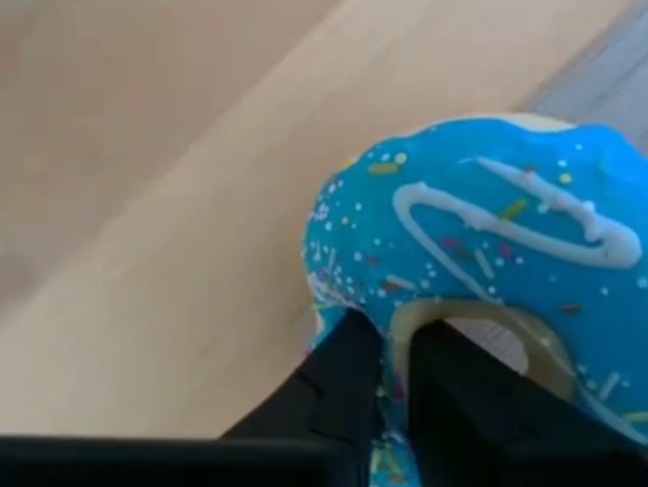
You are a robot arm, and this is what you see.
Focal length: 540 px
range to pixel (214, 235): 12.6 cm
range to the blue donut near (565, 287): 7.6 cm
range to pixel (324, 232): 9.1 cm
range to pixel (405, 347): 9.0 cm
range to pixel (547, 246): 7.5 cm
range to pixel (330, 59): 12.2 cm
